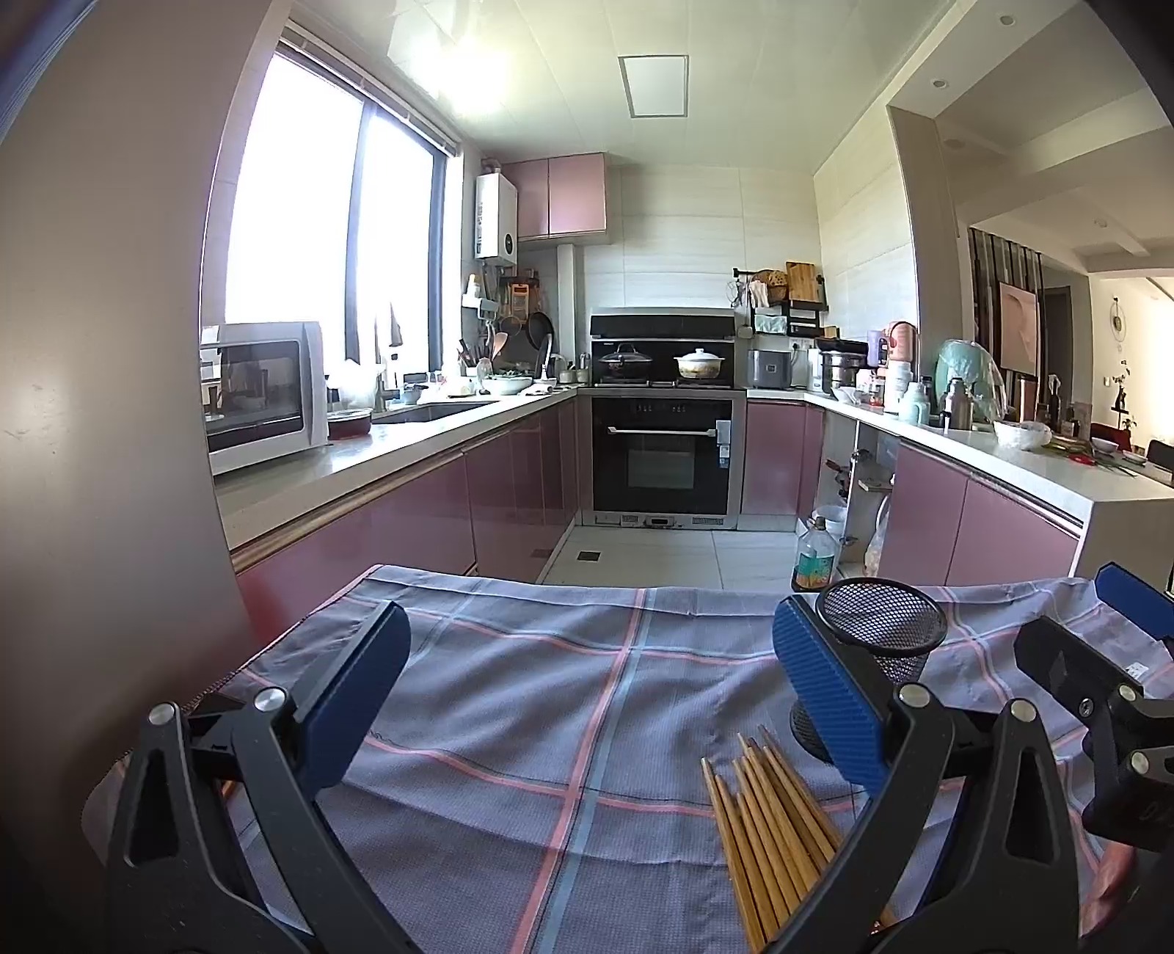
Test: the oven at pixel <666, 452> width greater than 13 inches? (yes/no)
yes

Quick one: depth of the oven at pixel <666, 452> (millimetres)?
approximately 2438 millimetres

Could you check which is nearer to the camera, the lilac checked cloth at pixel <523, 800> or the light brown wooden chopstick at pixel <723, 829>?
the light brown wooden chopstick

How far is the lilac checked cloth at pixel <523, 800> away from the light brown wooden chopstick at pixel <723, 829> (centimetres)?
approximately 11.5 centimetres

